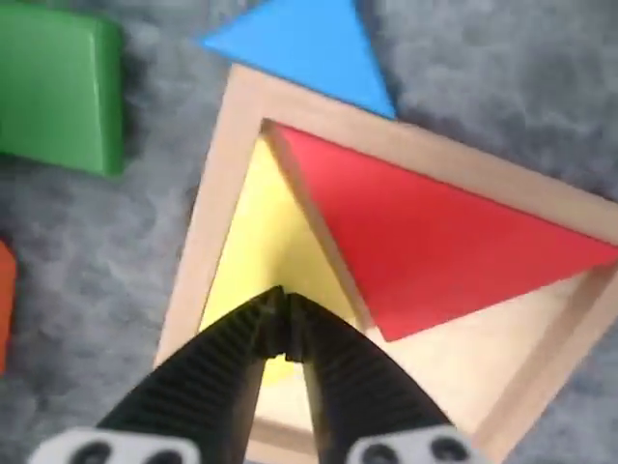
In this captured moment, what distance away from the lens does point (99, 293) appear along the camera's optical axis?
13.7 cm

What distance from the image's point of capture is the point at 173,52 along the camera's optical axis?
0.365 ft

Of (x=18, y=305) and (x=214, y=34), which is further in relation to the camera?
(x=18, y=305)

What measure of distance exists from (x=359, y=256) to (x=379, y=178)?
2.3cm

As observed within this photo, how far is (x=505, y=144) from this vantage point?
0.11 m

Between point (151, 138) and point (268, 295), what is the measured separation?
0.05 metres

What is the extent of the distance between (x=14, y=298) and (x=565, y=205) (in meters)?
0.16

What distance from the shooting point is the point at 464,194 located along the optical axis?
11.1cm

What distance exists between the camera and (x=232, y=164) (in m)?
0.11

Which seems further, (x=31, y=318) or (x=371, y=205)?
(x=31, y=318)

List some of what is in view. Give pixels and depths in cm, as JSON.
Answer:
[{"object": "red triangle", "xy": [426, 233], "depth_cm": 11.7}, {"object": "light blue triangle", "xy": [299, 44], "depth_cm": 10.3}, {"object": "yellow triangle", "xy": [256, 241], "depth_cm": 12.3}]

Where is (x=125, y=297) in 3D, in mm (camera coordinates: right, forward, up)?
(-56, 137, -22)

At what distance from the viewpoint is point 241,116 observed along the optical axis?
109 mm

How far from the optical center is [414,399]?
0.09 m

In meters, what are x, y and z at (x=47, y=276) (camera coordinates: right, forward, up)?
(-0.079, 0.136, -0.015)

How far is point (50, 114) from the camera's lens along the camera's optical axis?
0.11 m

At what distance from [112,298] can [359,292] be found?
0.252 feet
